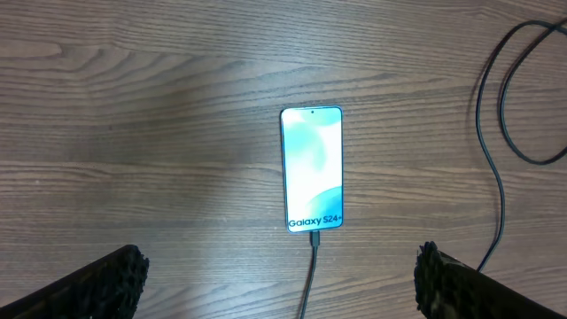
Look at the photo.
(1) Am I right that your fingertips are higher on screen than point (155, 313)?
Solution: yes
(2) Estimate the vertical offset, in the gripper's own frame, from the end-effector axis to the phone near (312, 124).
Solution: down 42 mm
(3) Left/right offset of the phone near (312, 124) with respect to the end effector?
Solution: right 34 mm
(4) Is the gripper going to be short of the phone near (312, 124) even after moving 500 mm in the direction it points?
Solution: no
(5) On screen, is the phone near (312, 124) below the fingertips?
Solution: no
